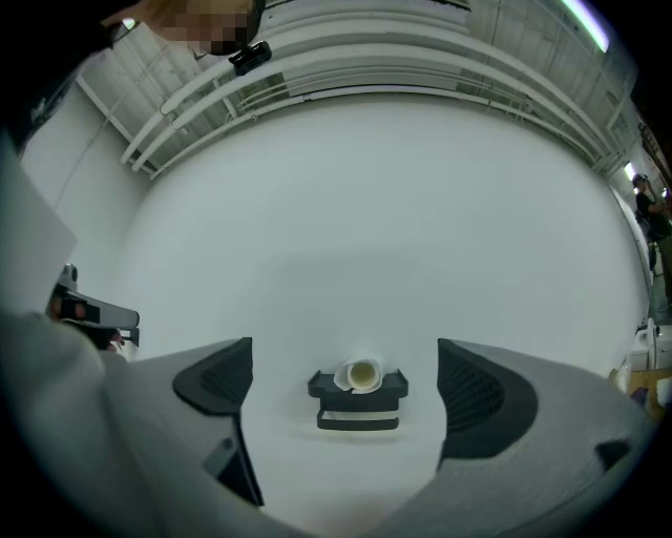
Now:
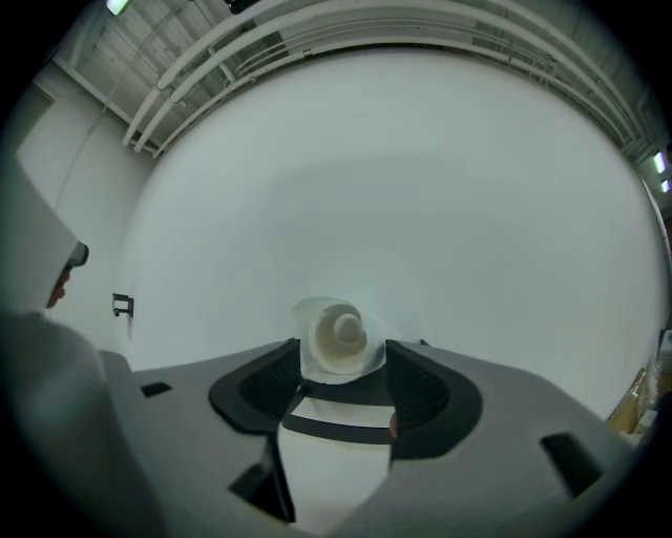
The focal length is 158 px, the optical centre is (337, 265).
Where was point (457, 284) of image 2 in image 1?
[420, 336]
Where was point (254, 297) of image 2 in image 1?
[282, 346]
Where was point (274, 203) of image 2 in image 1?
[292, 273]
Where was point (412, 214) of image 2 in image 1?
[392, 291]
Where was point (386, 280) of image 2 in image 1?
[375, 335]
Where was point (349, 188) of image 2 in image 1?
[349, 269]
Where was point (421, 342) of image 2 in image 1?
[397, 372]
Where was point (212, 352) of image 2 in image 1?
hidden
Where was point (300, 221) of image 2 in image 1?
[315, 291]
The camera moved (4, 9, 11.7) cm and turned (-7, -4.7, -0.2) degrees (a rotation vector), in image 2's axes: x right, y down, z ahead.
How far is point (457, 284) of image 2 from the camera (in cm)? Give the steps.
Match in image 1: (420, 336)
Lens distortion: too large to triangulate
Depth by eye ≈ 18.0 cm
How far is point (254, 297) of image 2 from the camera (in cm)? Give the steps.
Match in image 1: (282, 346)
Lens distortion: too large to triangulate
Depth by eye ≈ 24.7 cm
